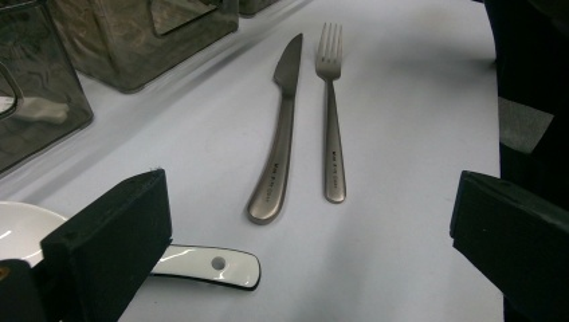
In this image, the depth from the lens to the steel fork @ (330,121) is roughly 220 mm.
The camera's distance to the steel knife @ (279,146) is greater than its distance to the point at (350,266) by 45 mm.
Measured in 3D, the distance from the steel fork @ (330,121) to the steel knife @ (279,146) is 50 mm.
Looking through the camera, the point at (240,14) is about 329 mm away.
